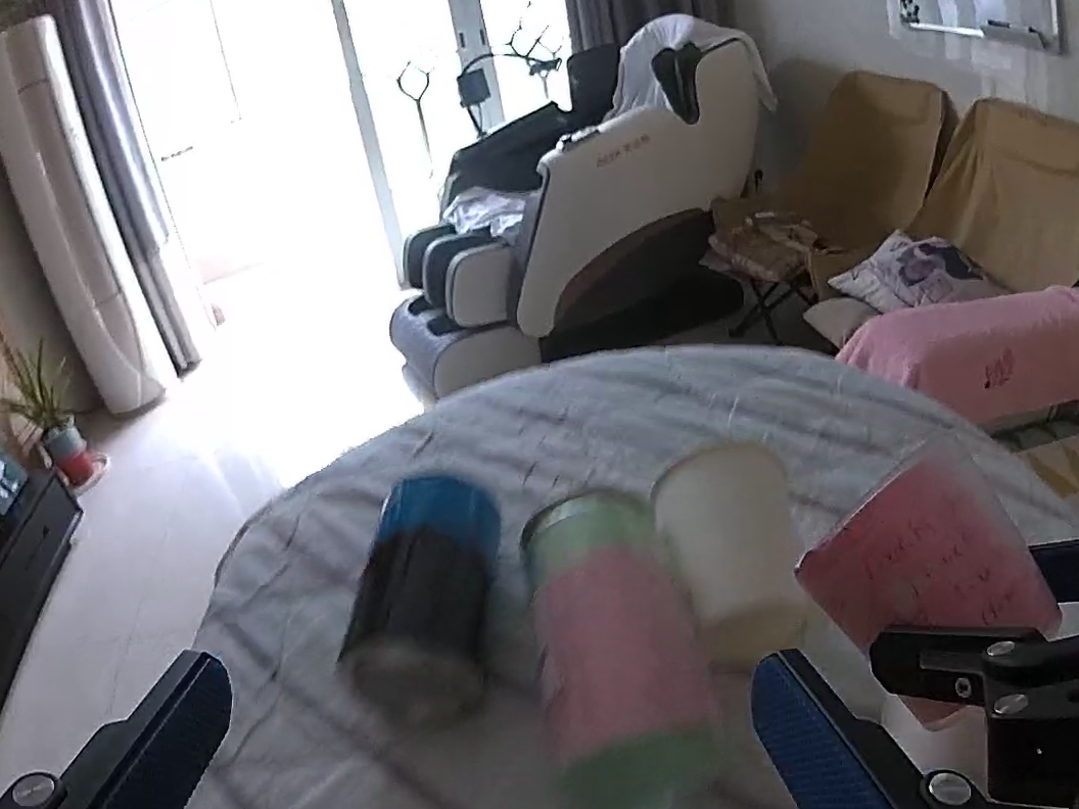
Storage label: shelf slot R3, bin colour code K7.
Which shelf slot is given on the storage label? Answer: R3
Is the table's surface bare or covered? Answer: Covered with a cloth
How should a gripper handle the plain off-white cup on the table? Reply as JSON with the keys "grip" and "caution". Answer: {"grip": "close gently around the sides", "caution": "avoid squeezing hard, as the cup could crumple"}
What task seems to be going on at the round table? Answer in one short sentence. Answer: A gripper appears to be handling or arranging cups and cylindrical containers on the table.
I'm about to grab the black-and-blue container at (423,599). How wide is it (cm)? Number only. Answer: 5.8
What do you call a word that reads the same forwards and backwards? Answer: A palindrome
